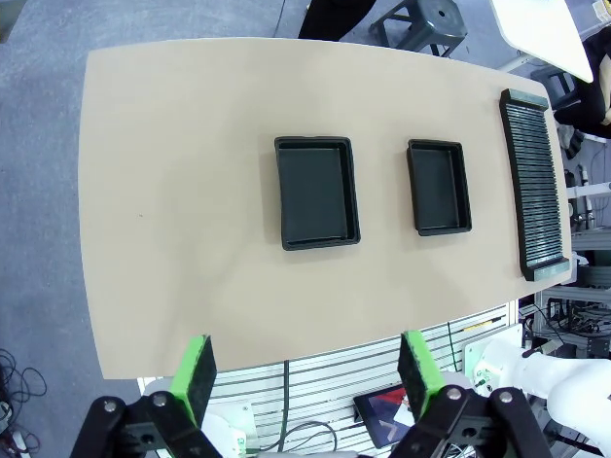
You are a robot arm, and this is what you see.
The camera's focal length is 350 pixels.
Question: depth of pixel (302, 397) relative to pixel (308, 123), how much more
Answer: by 12.2 cm

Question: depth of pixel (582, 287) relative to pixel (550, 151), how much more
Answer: by 90.5 cm

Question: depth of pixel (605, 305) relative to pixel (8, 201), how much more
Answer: by 51.5 cm

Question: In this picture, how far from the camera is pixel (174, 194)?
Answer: Looks like 54.9 cm.

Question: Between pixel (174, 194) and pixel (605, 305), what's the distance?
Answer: It comes to 255.2 cm.

